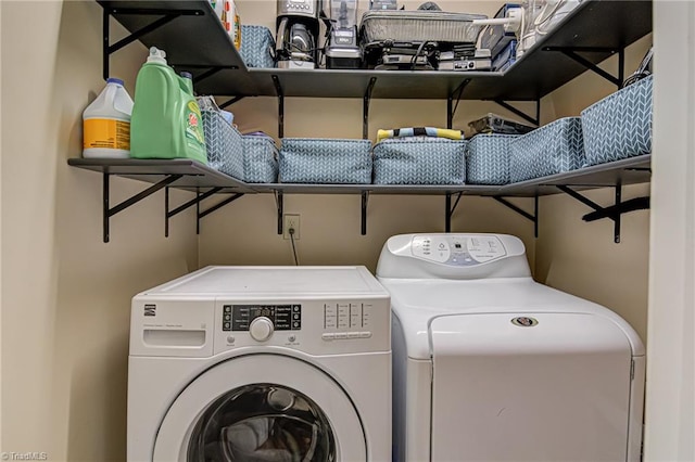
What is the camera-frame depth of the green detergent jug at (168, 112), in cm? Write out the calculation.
Edges: (156, 47), (156, 159)
Actual size across the view: about 28.8 cm
Size in the image = 159 - 47 = 112 px
Focal length: about 370 px
Distance from the camera = focal length * actual size / size in the image = 370 * 28.8 / 112 = 95.1 cm
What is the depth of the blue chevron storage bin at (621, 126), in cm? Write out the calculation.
Edges: (651, 75), (586, 165)
Actual size across the view: about 28.7 cm
Size in the image = sqrt((651 - 586)^2 + (165 - 75)^2) = 111 px
Distance from the camera = focal length * actual size / size in the image = 370 * 28.7 / 111 = 95.7 cm
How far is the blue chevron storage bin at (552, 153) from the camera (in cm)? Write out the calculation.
Edges: (510, 156), (583, 140)
Actual size across the view: about 25.3 cm
Size in the image = sqrt((583 - 510)^2 + (156 - 140)^2) = 75 px
Distance from the camera = focal length * actual size / size in the image = 370 * 25.3 / 75 = 124.8 cm
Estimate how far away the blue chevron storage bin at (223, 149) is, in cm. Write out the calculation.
Edges: (219, 112), (227, 175)
Actual size across the view: about 21.7 cm
Size in the image = sqrt((227 - 219)^2 + (175 - 112)^2) = 64 px
Distance from the camera = focal length * actual size / size in the image = 370 * 21.7 / 64 = 125.5 cm
